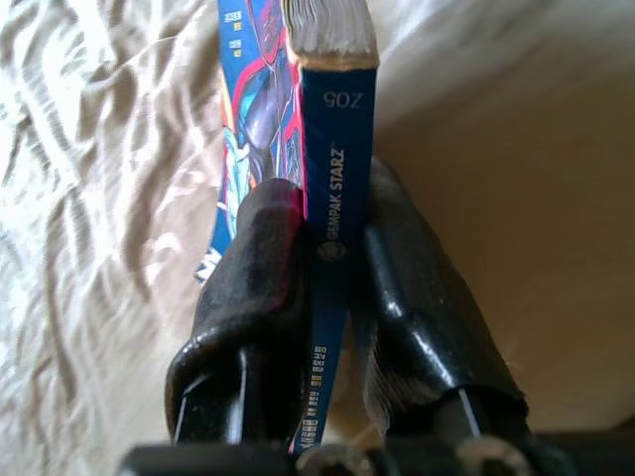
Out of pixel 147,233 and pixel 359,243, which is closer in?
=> pixel 359,243
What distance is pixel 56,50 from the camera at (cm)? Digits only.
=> 38.4
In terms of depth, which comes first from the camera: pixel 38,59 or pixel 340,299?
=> pixel 340,299
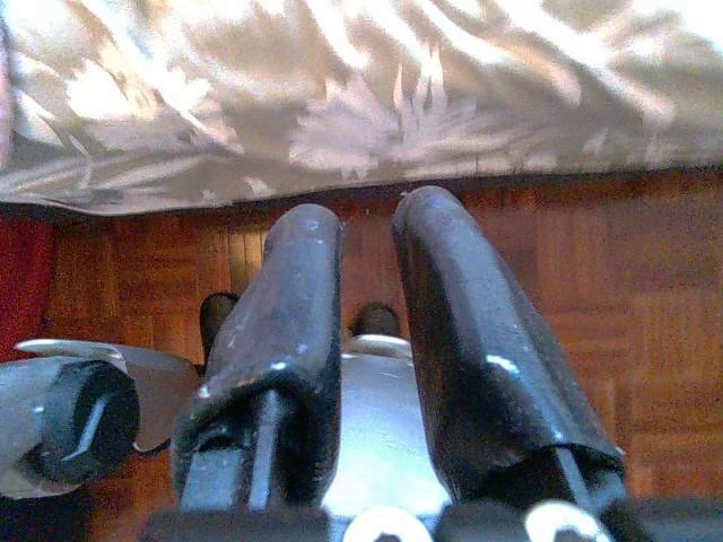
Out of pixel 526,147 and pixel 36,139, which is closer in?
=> pixel 36,139
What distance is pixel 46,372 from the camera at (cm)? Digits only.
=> 30.2
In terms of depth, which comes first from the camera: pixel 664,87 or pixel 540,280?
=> pixel 664,87
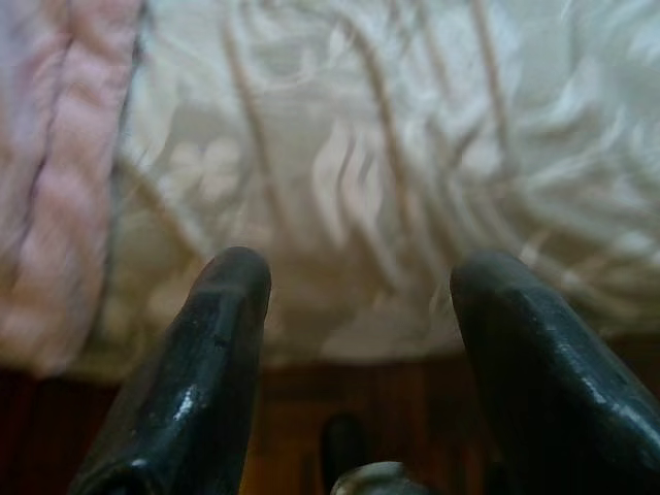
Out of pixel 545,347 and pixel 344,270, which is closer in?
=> pixel 545,347
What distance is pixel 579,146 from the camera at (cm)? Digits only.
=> 29.8
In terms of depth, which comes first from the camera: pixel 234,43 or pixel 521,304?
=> pixel 521,304
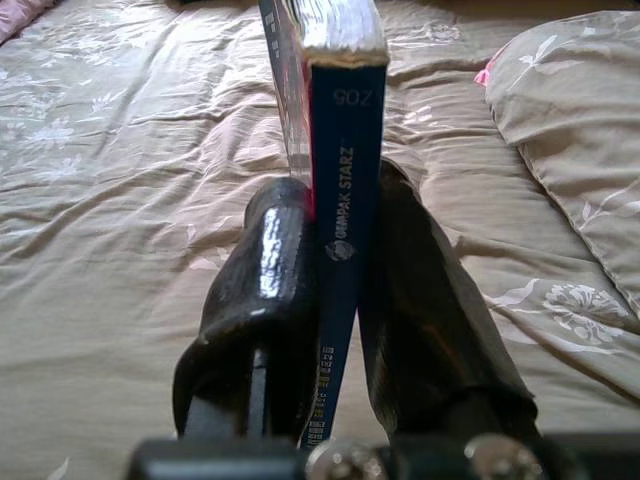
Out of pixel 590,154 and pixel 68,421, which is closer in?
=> pixel 68,421
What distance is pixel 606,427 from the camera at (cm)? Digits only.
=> 27.0
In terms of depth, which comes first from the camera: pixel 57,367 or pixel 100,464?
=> pixel 100,464
